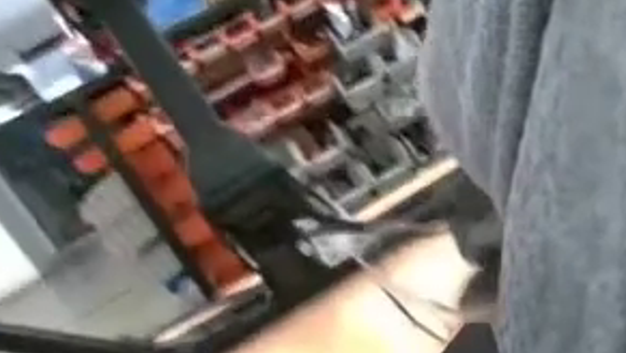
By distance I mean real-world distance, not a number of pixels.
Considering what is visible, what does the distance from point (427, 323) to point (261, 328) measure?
214mm

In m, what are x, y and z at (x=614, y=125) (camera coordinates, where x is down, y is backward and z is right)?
(-0.005, -0.059, 0.027)

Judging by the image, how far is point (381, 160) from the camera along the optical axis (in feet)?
7.615

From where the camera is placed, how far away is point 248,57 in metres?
2.219

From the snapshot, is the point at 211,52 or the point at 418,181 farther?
the point at 211,52

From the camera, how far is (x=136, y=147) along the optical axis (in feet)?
8.774

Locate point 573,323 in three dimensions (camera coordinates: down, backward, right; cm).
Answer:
(1.4, -6.3, 2.5)

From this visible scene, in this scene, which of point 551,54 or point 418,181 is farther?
point 418,181

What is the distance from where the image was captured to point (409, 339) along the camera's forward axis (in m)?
0.497

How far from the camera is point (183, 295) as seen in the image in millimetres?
3195

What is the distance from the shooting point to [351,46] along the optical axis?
85.14 inches

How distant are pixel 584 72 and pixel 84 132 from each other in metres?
2.803

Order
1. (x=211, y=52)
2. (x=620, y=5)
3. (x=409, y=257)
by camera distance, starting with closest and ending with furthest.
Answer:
(x=620, y=5) → (x=409, y=257) → (x=211, y=52)

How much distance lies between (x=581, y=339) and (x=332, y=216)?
2.176 ft

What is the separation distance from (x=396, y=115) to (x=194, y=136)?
1641mm

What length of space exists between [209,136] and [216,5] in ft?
5.179

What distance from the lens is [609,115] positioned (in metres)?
0.059

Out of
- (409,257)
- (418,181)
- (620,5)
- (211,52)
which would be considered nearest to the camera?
(620,5)

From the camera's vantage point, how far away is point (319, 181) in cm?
225.9

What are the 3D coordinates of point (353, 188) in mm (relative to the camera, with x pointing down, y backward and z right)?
(41, -2293, 143)

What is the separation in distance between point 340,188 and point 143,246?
98.1 centimetres

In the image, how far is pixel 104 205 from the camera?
2806mm
